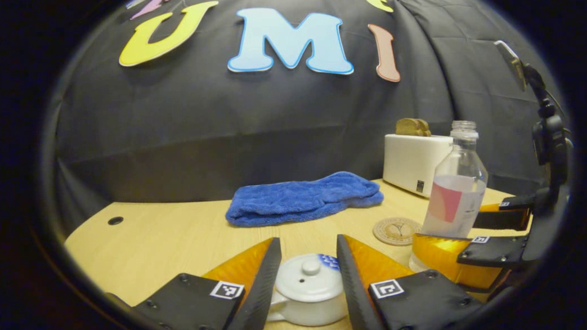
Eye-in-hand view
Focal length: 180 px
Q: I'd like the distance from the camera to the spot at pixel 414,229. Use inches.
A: It's 9.7 inches away.
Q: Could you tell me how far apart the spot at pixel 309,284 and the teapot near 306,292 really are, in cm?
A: Just about 0.8 centimetres.
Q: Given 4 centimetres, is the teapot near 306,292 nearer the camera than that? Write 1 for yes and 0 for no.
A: 0
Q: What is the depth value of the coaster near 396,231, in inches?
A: Around 10.1 inches.
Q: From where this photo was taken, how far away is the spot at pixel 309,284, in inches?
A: That's 4.0 inches.
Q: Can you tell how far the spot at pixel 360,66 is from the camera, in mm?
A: About 486 millimetres from the camera.
